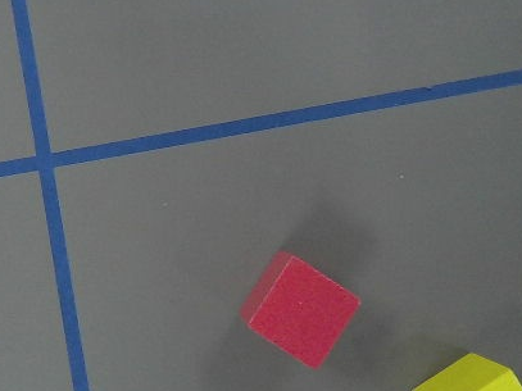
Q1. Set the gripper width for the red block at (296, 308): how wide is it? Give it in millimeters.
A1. Around 58 mm across.

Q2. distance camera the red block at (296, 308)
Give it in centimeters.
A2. 35.4 cm, roughly.

